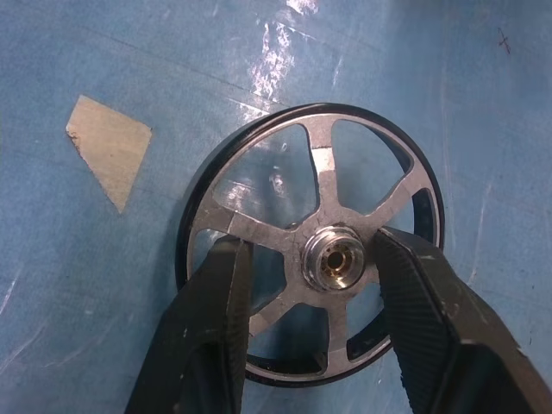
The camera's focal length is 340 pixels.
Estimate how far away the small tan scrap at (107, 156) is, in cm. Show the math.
Physical size ≈ 2.1 cm
Opposite edges: (72, 139), (138, 171)
Apparent size = √((138 - 72)² + (171 - 139)²) = 73 px
Distance = focal length · physical size / apparent size = 340 · 2.1 / 73 = 9.8 cm
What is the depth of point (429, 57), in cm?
15.3
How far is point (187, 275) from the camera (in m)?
0.096
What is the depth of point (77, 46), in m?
0.105
